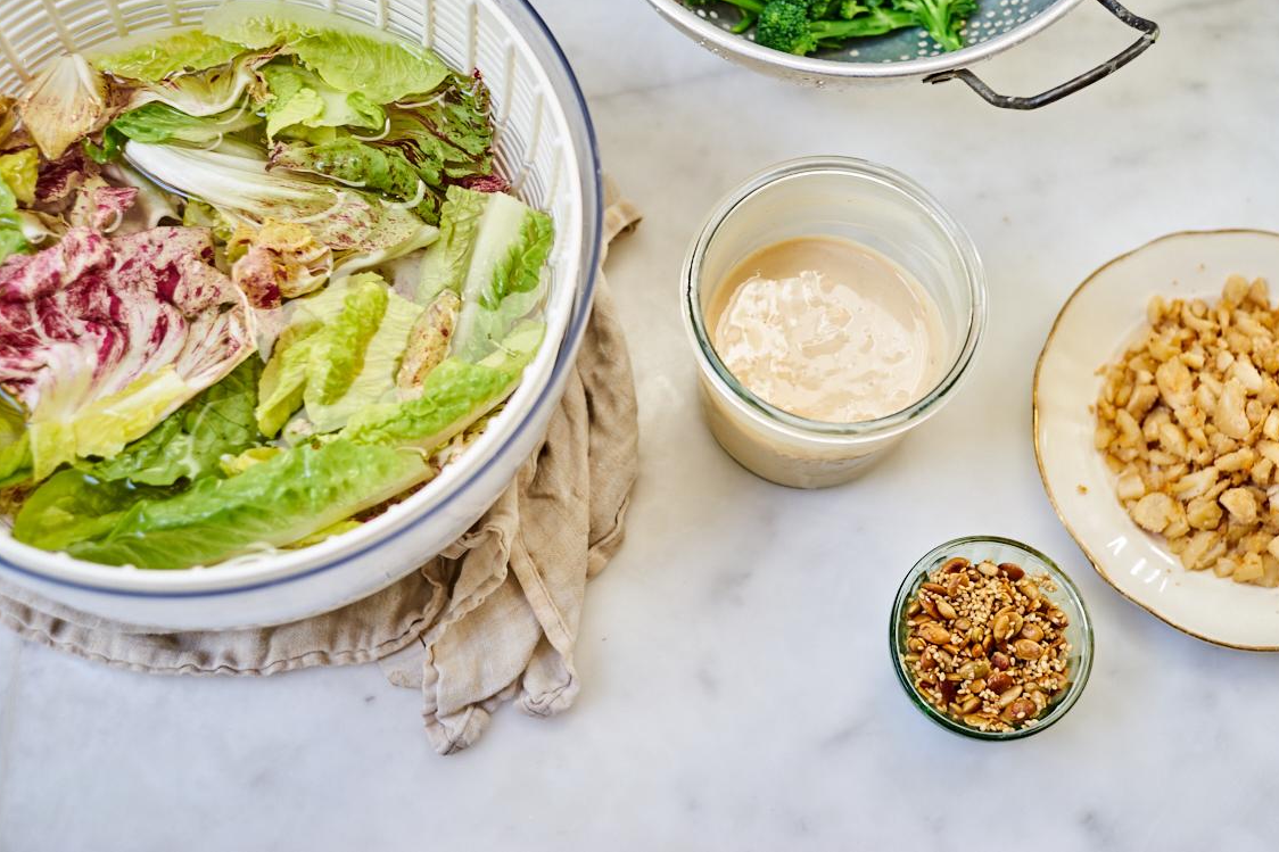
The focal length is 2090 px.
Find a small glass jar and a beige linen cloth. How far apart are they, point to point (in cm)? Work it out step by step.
Small glass jar: at (864, 224), depth ≈ 73.9 cm
Beige linen cloth: at (435, 606), depth ≈ 70.7 cm
Offset across the image ≈ 19.7 cm
Depth offset = 73.9 - 70.7 = 3.2 cm
Straight-line distance = √(offset across the image² + depth offset²) = √(19.7² + 3.2²) = 20.0 cm
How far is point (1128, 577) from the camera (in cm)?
72.4
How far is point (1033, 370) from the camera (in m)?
0.759
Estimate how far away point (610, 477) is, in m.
0.731
